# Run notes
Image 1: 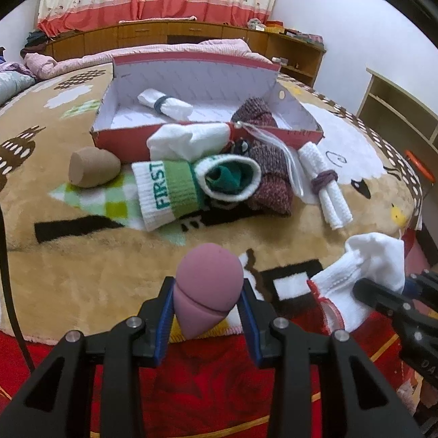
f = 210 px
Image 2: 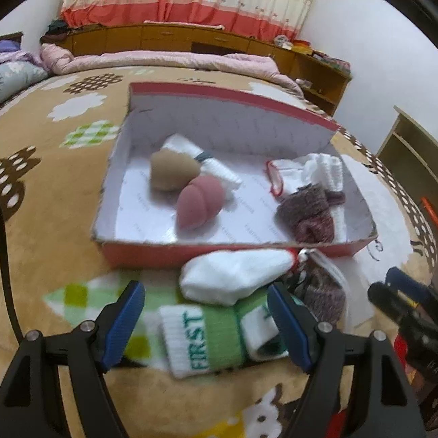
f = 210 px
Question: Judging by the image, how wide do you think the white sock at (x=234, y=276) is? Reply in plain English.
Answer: The true width of the white sock at (x=234, y=276) is 3.1 cm.

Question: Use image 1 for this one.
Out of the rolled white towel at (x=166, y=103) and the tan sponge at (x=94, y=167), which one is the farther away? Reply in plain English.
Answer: From the camera's viewpoint, the farther of the rolled white towel at (x=166, y=103) and the tan sponge at (x=94, y=167) is the rolled white towel.

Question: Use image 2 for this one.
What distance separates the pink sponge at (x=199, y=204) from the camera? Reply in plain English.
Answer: The depth of the pink sponge at (x=199, y=204) is 16.9 cm.

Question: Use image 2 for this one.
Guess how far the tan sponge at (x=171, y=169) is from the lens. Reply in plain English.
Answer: The tan sponge at (x=171, y=169) has a depth from the camera of 18.0 cm.

